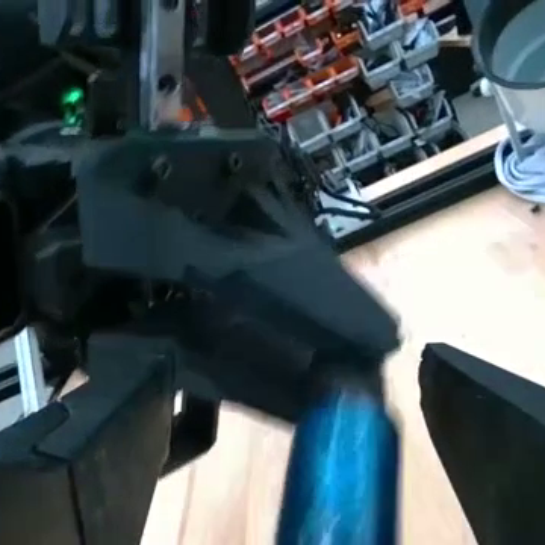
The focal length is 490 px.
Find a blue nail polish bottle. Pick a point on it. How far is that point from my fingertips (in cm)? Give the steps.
Where the fingertips would meet: at (294, 359), depth ≈ 10.9 cm
Blue nail polish bottle: at (342, 456), depth ≈ 8.2 cm
Ahead = object depth − fingertip depth = 8.2 − 10.9 = -2.7 cm
Right of the fingertips ≈ 0.6 cm
Down from the fingertips ≈ 1.2 cm
Distance = √(ahead² + right² + down²) = √((-2.7)² + 0.6² + 1.2²) = 3.0 cm
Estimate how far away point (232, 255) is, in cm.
10.9
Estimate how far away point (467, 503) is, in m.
0.09
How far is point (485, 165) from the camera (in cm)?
55.3
